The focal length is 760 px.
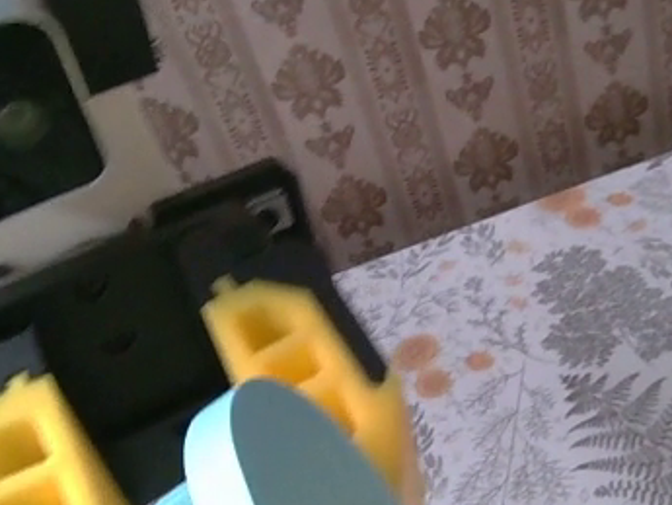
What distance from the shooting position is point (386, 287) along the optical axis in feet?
2.227

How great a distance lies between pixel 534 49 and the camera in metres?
0.716

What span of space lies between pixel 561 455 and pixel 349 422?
1.237 feet

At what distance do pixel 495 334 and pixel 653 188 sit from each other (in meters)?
0.220

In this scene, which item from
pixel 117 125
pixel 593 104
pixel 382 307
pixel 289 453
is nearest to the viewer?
pixel 289 453

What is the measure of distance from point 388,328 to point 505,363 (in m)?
0.114

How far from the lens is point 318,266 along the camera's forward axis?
0.508ft

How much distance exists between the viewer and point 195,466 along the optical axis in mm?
93

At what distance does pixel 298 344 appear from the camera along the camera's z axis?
14.5cm

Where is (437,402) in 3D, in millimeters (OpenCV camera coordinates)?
(74, 109, 547)

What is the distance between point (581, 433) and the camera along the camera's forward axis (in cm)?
48.1

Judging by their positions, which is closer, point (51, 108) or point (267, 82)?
point (51, 108)

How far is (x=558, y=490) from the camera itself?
1.486ft

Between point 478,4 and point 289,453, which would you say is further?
point 478,4

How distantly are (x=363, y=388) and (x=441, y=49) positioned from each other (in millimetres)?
612

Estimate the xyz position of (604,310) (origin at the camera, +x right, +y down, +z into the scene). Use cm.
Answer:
(20.5, 4.5, 56.3)

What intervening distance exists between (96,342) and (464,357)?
1.431 feet

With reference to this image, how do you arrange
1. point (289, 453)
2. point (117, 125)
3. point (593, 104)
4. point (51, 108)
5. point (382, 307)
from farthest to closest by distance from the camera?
point (593, 104) → point (382, 307) → point (117, 125) → point (51, 108) → point (289, 453)

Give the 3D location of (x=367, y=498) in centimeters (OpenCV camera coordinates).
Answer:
(0.5, 3.7, 11.3)

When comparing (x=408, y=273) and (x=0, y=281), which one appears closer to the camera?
(x=0, y=281)

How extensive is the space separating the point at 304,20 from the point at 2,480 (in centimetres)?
59.3

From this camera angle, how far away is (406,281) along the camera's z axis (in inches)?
26.69

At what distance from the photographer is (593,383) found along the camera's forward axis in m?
0.511
